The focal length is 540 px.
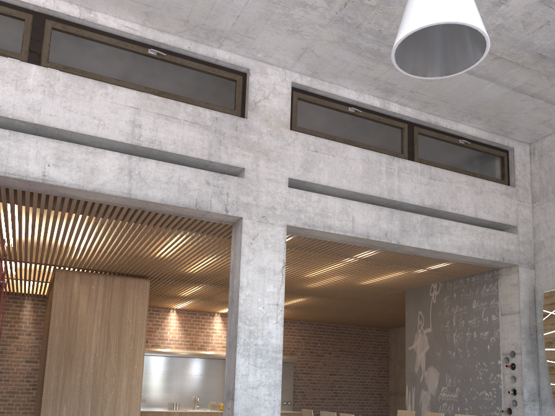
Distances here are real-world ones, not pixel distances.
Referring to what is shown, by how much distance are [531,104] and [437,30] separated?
532cm

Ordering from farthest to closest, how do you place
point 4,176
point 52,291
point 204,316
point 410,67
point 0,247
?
point 204,316
point 52,291
point 0,247
point 4,176
point 410,67

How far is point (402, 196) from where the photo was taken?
22.7 feet

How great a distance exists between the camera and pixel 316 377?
14277 millimetres

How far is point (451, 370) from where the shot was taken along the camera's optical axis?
822 cm

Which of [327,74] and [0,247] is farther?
[0,247]

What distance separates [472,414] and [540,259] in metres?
2.47

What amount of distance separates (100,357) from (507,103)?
7.00 metres

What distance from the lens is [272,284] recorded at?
584 cm

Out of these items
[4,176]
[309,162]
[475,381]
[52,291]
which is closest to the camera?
[4,176]

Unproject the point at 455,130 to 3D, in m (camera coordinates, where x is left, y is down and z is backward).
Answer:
(-2.44, -1.04, -7.65)

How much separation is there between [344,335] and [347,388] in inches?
58.2

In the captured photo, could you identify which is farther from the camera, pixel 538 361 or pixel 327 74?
pixel 538 361

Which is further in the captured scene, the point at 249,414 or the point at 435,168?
the point at 435,168

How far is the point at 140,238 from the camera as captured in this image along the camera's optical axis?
6924 mm

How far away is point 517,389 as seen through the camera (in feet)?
23.0

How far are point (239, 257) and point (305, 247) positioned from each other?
4.82 ft

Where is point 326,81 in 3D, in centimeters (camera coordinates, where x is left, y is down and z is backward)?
(-60, -150, -689)

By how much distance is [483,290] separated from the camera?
7.98 meters

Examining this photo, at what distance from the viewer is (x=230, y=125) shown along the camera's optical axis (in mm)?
6174

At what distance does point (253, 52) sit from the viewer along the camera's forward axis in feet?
21.0

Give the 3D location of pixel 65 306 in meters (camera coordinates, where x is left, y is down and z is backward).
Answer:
(3.35, 1.55, -8.54)

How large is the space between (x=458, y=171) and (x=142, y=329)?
5.52m
